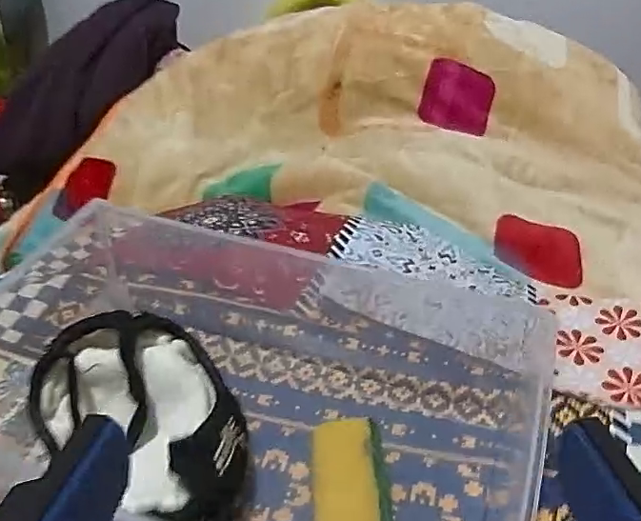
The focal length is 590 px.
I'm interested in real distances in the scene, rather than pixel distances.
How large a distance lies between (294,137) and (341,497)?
51.3 cm

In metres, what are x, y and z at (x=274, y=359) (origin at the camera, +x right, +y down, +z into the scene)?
(-0.026, 0.055, 0.328)

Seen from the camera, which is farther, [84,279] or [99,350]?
[84,279]

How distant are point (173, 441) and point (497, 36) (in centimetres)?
64.6

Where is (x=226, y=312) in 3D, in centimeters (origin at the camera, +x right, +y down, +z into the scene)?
(-5.6, 3.1, 34.8)

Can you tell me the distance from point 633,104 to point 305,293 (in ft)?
2.042

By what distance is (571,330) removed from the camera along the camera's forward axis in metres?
0.429

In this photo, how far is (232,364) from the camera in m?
0.325

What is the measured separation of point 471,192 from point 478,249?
81 millimetres

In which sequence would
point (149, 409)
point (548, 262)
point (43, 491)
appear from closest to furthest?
1. point (43, 491)
2. point (149, 409)
3. point (548, 262)

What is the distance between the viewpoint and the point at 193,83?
0.771 metres

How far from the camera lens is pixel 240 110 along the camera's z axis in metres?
0.719

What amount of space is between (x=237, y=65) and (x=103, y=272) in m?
0.493

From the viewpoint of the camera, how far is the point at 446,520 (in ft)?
0.813

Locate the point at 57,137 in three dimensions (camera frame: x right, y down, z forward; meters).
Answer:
(-0.388, -0.182, 0.796)

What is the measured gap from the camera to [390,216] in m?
0.496

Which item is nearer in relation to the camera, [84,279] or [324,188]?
[84,279]

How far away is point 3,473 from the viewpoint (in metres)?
0.195

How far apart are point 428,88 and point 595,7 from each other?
92.8 cm

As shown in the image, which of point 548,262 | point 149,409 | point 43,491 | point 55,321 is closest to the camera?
point 43,491

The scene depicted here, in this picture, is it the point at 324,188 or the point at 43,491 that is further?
the point at 324,188

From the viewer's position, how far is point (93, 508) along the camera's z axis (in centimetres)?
8.9

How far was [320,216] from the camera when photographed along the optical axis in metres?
0.488
